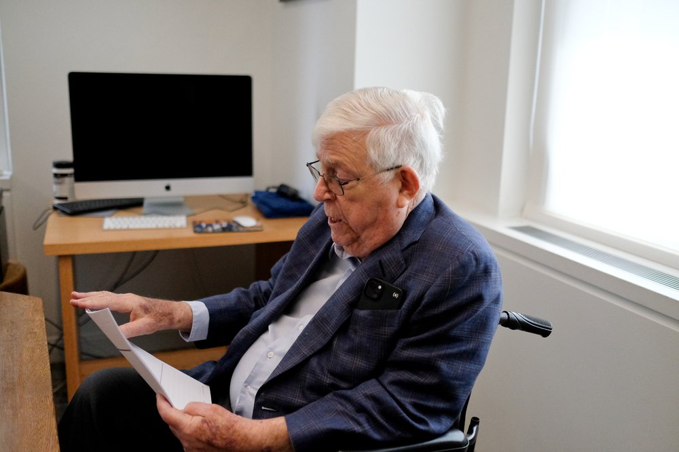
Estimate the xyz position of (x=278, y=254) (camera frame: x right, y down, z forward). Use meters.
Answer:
(-0.26, 0.12, 2.69)

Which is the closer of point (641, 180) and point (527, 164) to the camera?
point (641, 180)

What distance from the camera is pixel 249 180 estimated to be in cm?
260

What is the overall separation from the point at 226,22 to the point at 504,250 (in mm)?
1715

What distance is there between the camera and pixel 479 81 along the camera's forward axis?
225cm

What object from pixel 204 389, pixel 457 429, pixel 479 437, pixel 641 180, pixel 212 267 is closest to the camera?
pixel 457 429

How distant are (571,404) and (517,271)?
40 cm

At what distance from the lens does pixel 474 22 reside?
2256 millimetres

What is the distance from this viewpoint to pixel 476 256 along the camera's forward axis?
1.21 m

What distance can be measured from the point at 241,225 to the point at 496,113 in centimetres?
100

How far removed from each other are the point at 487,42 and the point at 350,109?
1.12m

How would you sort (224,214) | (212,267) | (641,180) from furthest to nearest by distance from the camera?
1. (212,267)
2. (224,214)
3. (641,180)

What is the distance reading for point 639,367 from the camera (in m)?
1.49

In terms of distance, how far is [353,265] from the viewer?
144 centimetres

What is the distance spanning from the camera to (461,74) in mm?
2316

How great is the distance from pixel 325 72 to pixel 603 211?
113 centimetres

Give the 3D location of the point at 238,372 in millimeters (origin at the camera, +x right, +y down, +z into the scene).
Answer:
(-234, 340, 1473)

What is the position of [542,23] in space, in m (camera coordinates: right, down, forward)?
(0.66, -0.66, 2.07)

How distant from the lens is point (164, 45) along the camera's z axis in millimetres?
2834

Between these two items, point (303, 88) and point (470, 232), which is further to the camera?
point (303, 88)

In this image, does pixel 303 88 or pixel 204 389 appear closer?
pixel 204 389

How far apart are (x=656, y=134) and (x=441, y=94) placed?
0.83 m

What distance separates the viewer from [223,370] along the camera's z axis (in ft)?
4.94
